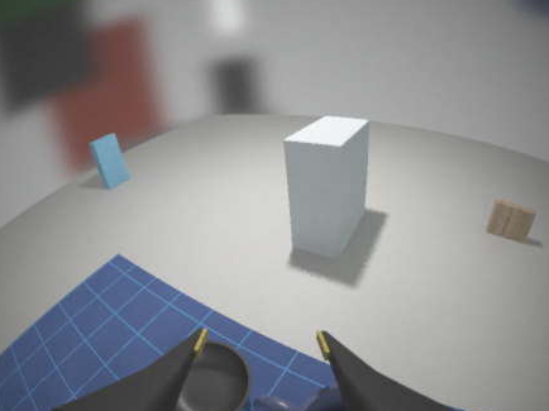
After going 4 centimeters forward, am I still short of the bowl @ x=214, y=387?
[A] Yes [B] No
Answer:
A
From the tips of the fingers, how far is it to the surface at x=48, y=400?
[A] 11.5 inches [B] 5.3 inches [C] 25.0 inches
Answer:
A
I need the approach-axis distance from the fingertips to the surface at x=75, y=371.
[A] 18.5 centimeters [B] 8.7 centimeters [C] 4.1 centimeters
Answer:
B
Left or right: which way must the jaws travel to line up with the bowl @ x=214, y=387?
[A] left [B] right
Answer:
A
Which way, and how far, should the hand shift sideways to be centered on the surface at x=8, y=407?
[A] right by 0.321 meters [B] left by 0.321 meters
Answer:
B
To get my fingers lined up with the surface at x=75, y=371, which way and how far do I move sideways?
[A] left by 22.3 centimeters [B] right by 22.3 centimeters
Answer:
A
